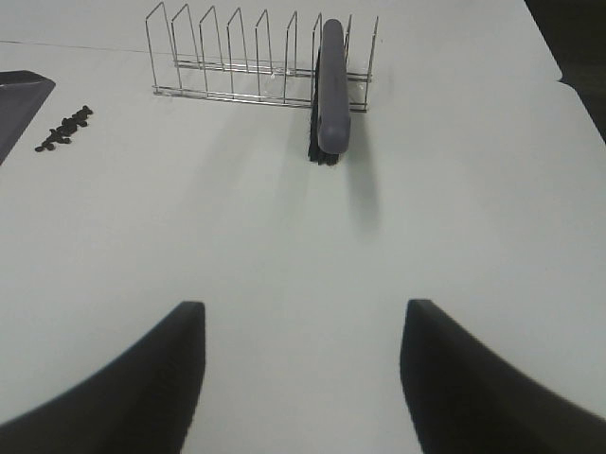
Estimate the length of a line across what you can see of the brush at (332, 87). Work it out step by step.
Actual span ~ 17.7 cm
Edge pixels: (327, 163), (338, 22)
Span in pixels = sqrt((338 - 327)**2 + (163 - 22)**2) = 141 px
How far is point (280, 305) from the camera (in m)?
0.418
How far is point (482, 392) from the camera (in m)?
0.080
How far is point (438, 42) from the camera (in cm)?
78.1
